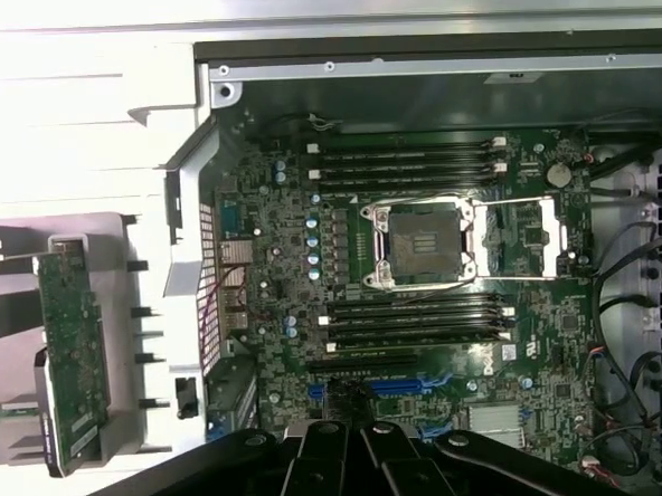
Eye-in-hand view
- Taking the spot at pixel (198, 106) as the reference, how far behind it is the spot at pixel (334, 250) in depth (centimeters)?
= 14.8
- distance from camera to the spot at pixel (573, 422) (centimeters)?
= 36.8
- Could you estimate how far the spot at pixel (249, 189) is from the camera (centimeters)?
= 35.7
